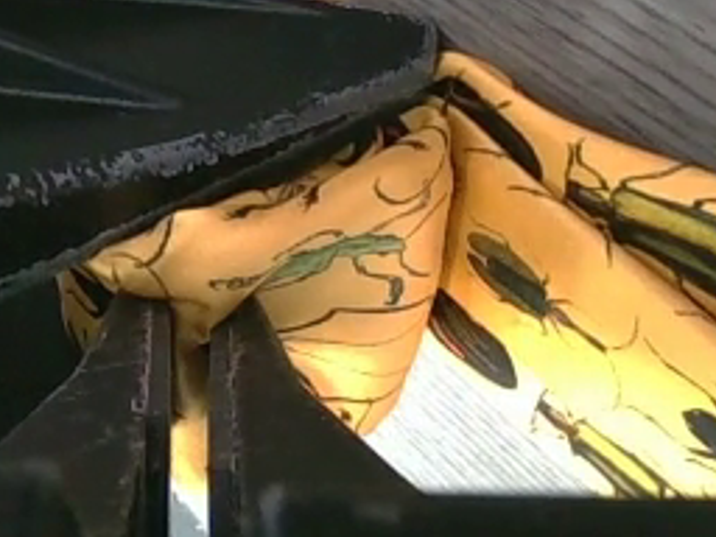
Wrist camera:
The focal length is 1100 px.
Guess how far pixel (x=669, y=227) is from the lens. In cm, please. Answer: 13.1 centimetres
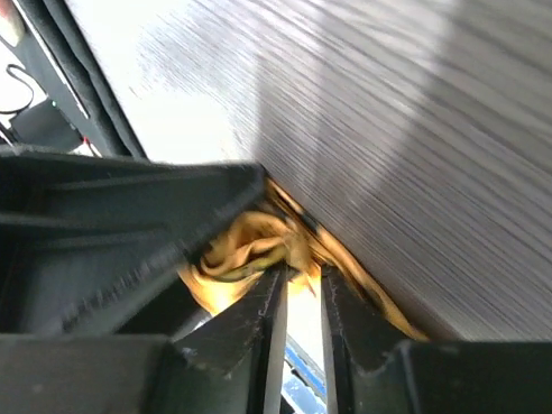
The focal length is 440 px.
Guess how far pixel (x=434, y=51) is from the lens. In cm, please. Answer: 6.3 centimetres
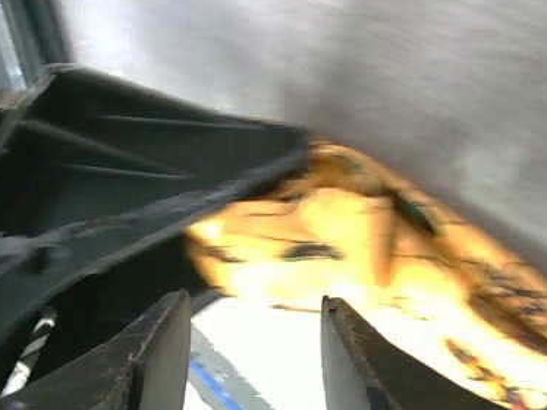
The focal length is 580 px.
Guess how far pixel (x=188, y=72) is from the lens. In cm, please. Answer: 22.2 centimetres
